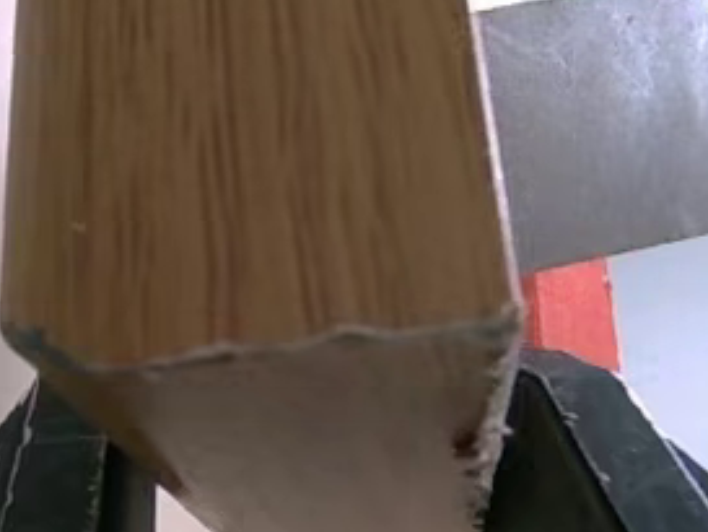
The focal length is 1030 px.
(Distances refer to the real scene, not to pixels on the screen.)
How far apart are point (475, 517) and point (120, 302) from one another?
0.125 feet

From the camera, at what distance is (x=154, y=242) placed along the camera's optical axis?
0.058m

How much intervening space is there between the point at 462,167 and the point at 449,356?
1.1 cm

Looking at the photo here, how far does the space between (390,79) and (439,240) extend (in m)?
0.010

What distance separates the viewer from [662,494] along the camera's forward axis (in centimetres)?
7.2

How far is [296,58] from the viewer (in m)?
0.061

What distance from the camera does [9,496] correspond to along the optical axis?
0.069m

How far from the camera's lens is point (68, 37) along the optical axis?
63 millimetres

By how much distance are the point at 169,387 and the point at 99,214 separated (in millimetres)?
11

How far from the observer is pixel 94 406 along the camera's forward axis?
0.202 ft

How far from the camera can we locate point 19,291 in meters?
0.058

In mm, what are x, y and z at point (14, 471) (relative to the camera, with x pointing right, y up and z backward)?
(-25, -15, -72)

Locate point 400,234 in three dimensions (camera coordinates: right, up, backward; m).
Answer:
(0.002, 0.002, -0.057)

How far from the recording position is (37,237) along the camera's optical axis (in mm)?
59

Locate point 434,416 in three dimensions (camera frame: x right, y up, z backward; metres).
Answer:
(0.005, -0.010, -0.065)

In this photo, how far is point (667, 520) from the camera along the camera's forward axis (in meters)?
0.069
